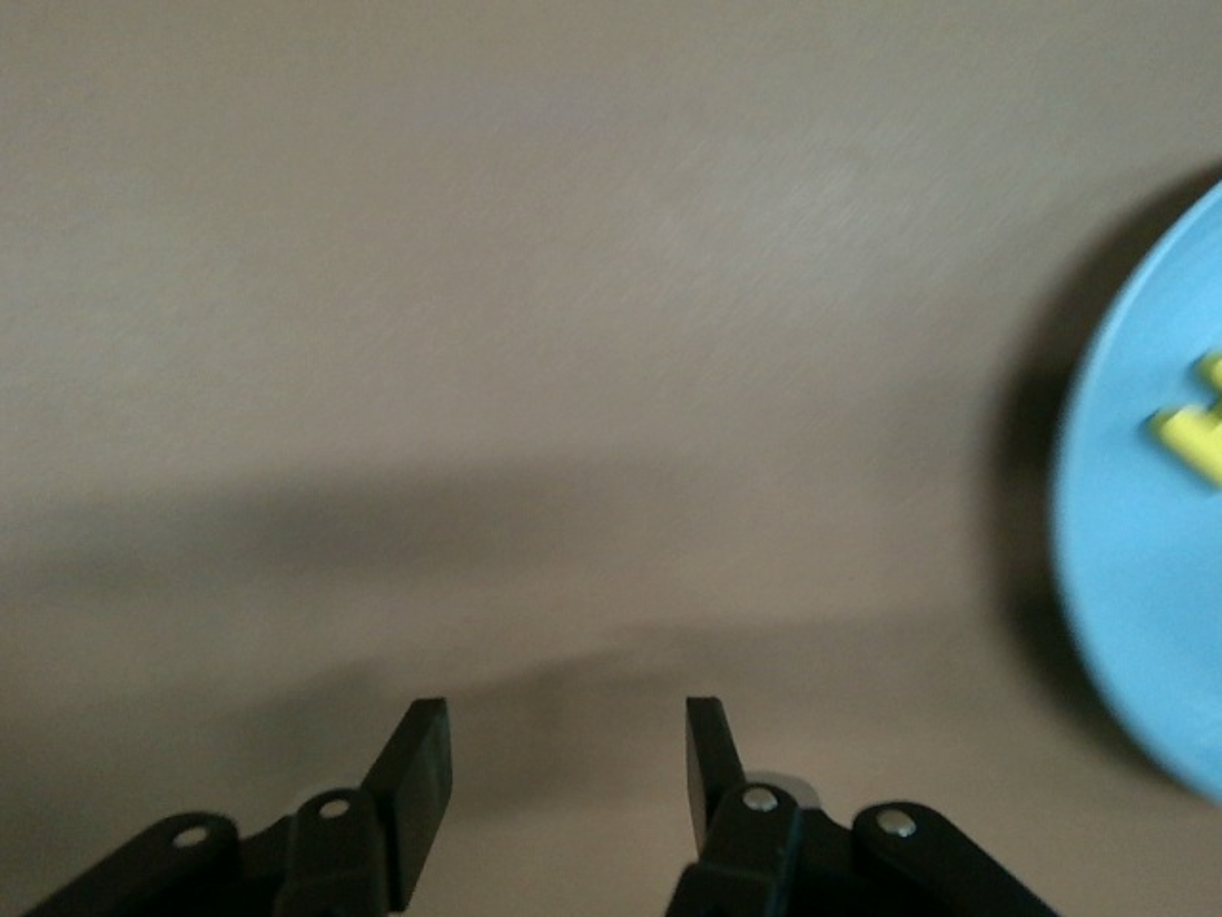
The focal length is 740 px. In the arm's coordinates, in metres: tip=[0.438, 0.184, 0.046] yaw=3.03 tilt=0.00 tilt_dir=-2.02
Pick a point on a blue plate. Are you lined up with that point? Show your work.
Blue plate: at (1135, 511)
Spot straight below the gripper: (576, 646)
Gap right in the picture ≈ 0.162 m
Gap up in the picture ≈ 0.038 m
Picture right, in the arm's axes = (cos(yaw), sin(yaw)) = (cos(3.03), sin(3.03)) = (-0.994, 0.111)
Picture up, in the arm's axes = (-sin(yaw), cos(yaw)) = (-0.111, -0.994)
Move = gap right × picture right + gap up × picture up = 0.162 × (-0.994, 0.111) + 0.038 × (-0.111, -0.994) = (-0.165, -0.020) m
New position = tip + move = (0.438, 0.184) + (-0.165, -0.020) = (0.273, 0.164) m
Length of the move = √((-0.165)² + (-0.020)²) = 0.166 m
Lined up (within 0.02 m)? 0.166 ≥ 0.02, so no
